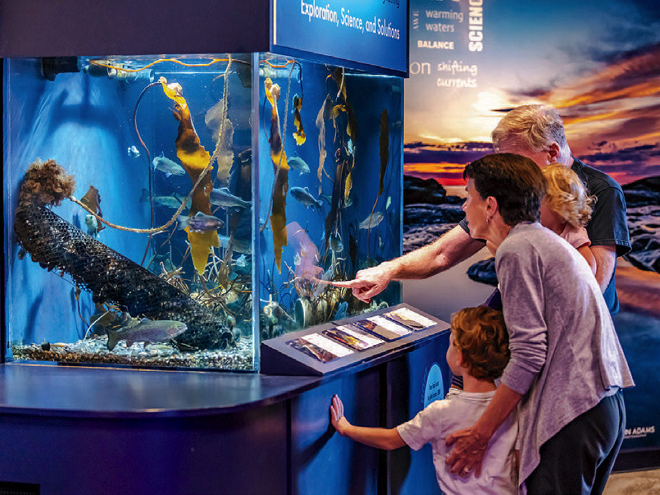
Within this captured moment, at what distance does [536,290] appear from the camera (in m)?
2.27

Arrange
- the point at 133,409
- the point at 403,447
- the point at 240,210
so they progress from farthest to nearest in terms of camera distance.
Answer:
the point at 403,447, the point at 240,210, the point at 133,409

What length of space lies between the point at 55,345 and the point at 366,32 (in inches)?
67.2

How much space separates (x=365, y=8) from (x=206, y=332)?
4.72ft

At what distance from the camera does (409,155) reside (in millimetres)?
4824

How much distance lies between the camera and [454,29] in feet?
15.7

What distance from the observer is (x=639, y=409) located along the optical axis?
5102mm

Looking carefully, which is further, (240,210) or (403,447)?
(403,447)

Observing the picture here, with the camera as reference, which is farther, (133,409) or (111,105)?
(111,105)

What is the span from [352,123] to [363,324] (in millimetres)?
837

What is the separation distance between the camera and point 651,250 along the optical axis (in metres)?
5.04

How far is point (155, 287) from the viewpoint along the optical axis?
9.23ft

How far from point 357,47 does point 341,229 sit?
729 mm

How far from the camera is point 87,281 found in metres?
2.91

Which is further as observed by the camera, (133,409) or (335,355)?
(335,355)

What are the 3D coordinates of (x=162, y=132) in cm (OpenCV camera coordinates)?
(-57, -39, 275)

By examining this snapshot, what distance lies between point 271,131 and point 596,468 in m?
1.50

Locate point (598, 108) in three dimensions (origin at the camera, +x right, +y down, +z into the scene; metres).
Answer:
(1.65, -0.86, 4.94)

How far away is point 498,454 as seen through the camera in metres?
2.45

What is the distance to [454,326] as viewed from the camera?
250cm

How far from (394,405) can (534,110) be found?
1.25 m

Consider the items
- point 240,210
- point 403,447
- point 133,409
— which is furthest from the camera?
point 403,447

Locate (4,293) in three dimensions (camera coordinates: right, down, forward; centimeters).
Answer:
(-122, 17, 303)
